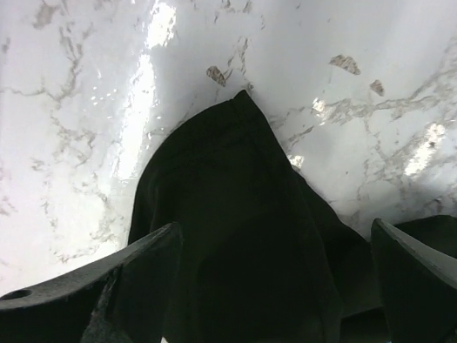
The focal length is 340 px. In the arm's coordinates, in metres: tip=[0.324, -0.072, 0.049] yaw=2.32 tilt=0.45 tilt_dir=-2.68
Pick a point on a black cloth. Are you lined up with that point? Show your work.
Black cloth: at (277, 305)
Spot straight below the gripper: (269, 204)
Error right in the image: about -0.001 m
Error up in the image: about -0.039 m
Image right, in the arm's axes = (cos(yaw), sin(yaw)) = (cos(2.32), sin(2.32)) = (-0.681, 0.732)
Image up, in the arm's axes = (-sin(yaw), cos(yaw)) = (-0.732, -0.681)
Move = error right * image right + error up * image up = -0.001 * (-0.681, 0.732) + (-0.039) * (-0.732, -0.681) = (0.029, 0.026) m
Goal = tip + move = (0.324, -0.072) + (0.029, 0.026) = (0.353, -0.046) m
Length of the move = sqrt(0.029^2 + 0.026^2) = 0.039 m
Lined up (within 0.02 m)? 0.039 >= 0.02, so no
